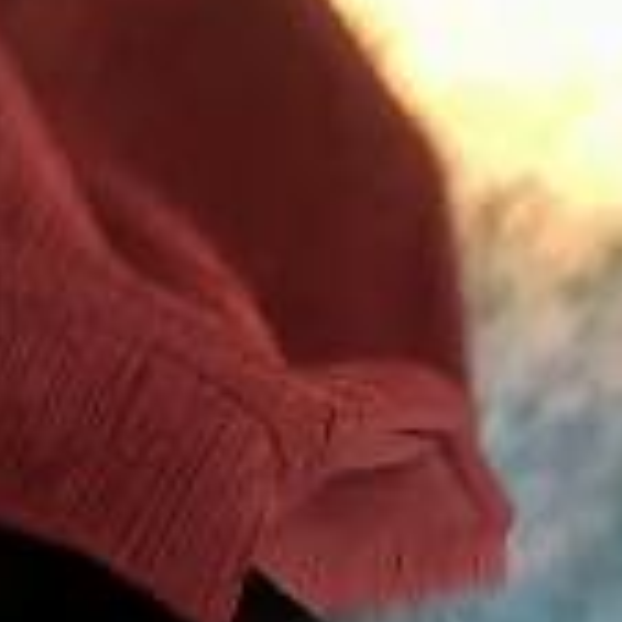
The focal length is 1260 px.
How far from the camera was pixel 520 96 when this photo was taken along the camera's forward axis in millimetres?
334

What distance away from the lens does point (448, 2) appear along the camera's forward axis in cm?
33.0

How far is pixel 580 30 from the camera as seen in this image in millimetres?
332

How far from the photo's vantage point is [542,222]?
1.108 ft

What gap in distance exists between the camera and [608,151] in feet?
1.100
